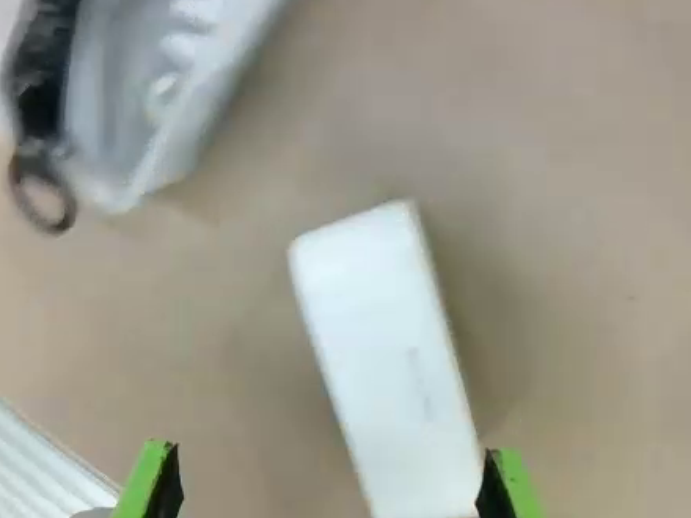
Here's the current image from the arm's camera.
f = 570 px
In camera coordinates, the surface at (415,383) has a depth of 8.2in.
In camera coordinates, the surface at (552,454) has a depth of 10.9in.
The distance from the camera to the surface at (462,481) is 8.3in.
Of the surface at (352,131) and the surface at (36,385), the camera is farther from the surface at (36,385).
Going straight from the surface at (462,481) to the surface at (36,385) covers 10.2in.
